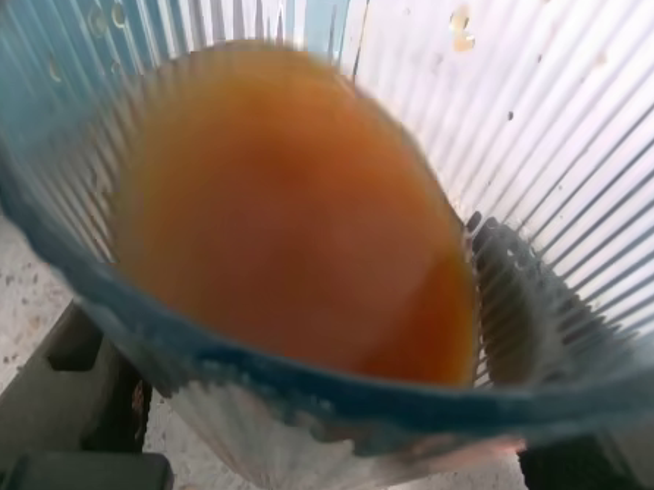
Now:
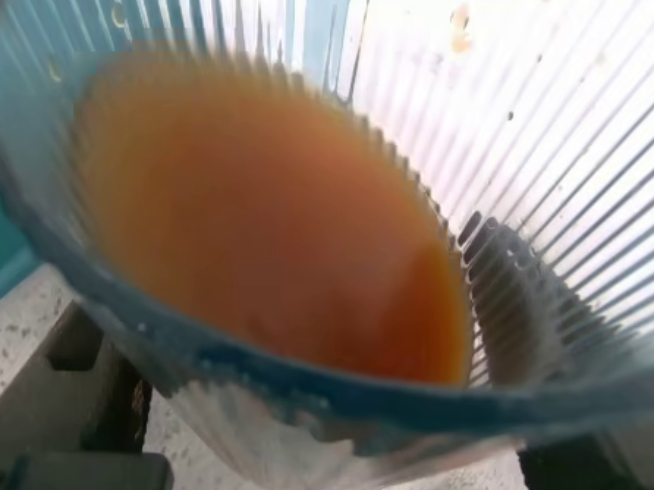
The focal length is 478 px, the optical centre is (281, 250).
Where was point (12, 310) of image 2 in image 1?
out of view
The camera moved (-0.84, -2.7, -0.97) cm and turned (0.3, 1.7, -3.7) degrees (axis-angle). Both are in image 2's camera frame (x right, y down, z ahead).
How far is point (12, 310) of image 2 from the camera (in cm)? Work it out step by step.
Match in image 1: out of view, so can't triangulate
Depth by eye ~ 18.3 cm
